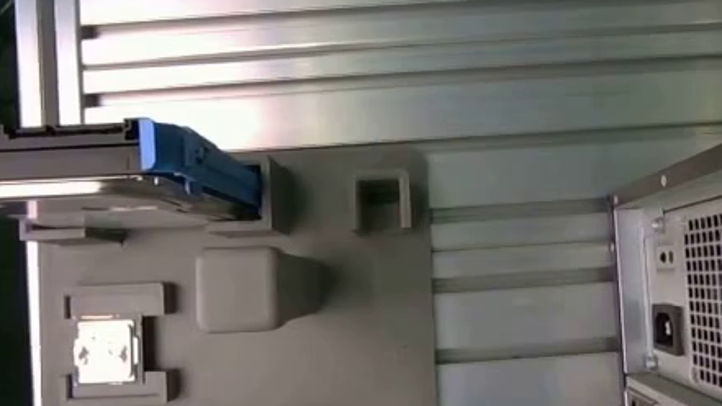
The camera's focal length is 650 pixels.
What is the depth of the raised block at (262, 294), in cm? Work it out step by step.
Physical span ≈ 2.9 cm
Edges: (262, 248), (262, 331)
Span in the image = 331 - 248 = 83 px
Depth = focal length · physical span / span in the image = 650 · 2.9 / 83 = 22.7 cm
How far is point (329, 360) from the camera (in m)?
0.36
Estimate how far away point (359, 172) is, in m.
0.32
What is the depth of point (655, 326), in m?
0.34
